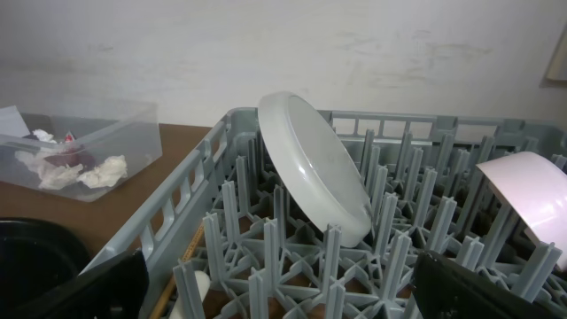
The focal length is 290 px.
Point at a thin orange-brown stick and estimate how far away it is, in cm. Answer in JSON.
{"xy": [166, 295], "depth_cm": 26.1}
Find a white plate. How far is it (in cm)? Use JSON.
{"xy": [314, 164], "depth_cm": 24.3}
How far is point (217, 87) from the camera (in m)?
0.619
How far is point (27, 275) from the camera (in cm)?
29.8
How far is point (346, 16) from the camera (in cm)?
50.9
